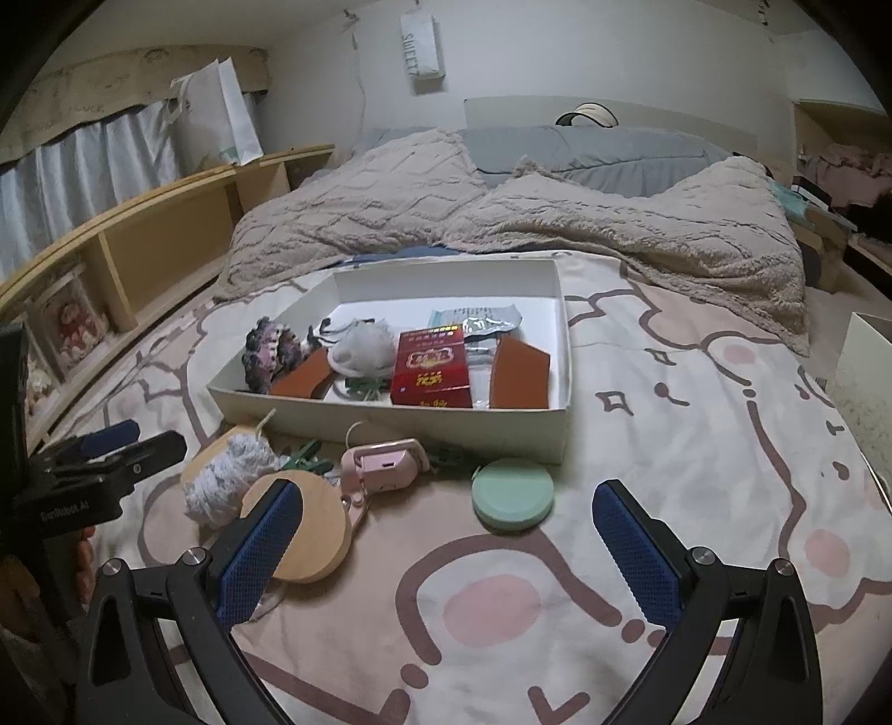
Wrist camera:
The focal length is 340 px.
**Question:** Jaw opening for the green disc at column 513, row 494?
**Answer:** Around 0.049 metres

